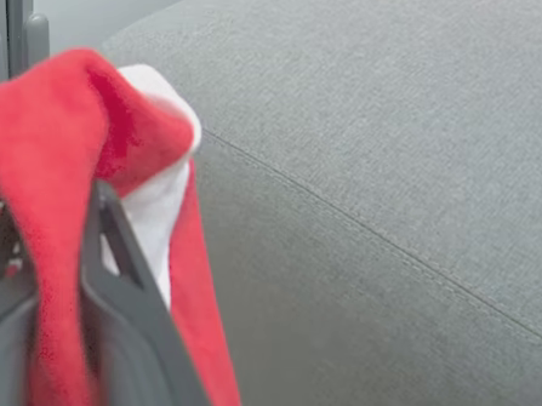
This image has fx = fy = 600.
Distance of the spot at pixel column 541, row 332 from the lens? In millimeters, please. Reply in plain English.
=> In camera coordinates, the spot at pixel column 541, row 332 has a depth of 384 millimeters.
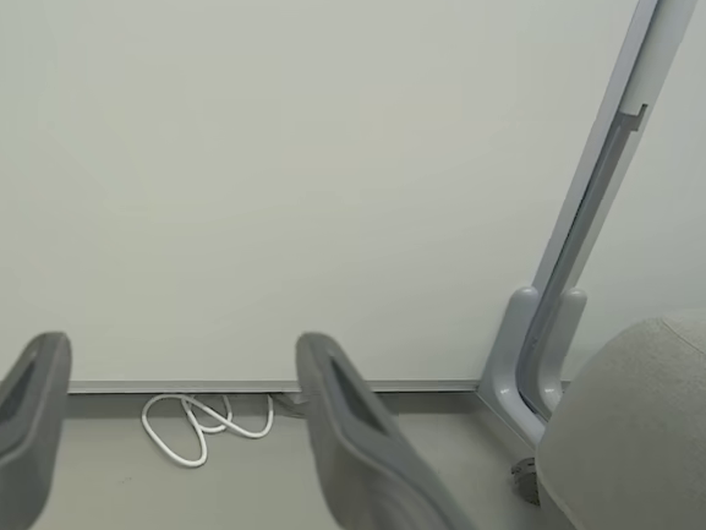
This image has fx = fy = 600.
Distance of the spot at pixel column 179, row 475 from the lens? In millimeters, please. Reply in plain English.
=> In camera coordinates, the spot at pixel column 179, row 475 has a depth of 742 millimeters.
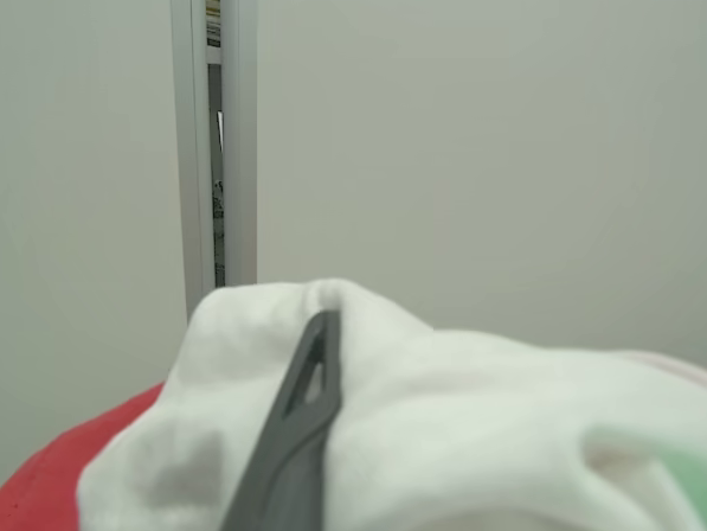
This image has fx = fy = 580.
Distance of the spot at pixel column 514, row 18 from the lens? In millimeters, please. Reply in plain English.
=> In camera coordinates, the spot at pixel column 514, row 18 has a depth of 629 millimeters.
